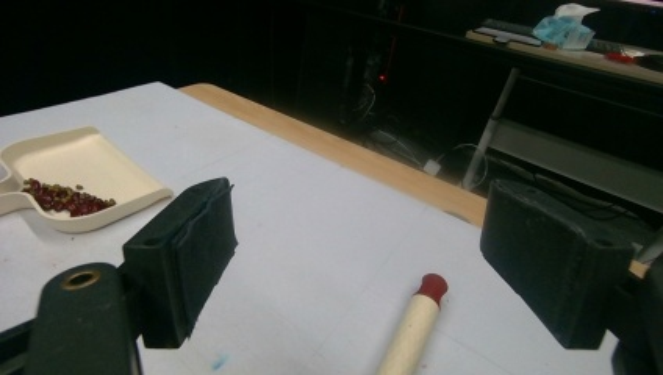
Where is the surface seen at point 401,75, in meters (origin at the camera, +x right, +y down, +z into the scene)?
(0.399, -0.634, 1.931)

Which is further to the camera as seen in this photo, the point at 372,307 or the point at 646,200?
the point at 646,200

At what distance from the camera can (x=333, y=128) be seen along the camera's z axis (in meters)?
1.765

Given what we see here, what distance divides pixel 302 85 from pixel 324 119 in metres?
0.247

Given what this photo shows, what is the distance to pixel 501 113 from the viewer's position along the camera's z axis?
147.9 centimetres

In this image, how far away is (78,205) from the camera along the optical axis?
31.6cm

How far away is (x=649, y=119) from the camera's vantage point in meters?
1.254

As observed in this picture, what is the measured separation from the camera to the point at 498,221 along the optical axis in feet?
0.301

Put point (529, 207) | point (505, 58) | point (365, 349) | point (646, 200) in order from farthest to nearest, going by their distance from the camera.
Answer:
1. point (646, 200)
2. point (505, 58)
3. point (365, 349)
4. point (529, 207)

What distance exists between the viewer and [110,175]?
1.218ft

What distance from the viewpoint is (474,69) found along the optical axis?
1562 mm

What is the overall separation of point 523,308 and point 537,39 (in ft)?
3.669

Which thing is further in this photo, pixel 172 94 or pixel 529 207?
pixel 172 94

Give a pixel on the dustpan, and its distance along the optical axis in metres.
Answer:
[85,166], 0.380 metres

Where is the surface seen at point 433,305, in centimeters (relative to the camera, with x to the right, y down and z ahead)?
(7.8, 8.9, 25.5)

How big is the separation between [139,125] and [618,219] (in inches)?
78.02

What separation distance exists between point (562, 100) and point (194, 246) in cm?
167.2

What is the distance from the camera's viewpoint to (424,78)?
1.809 metres
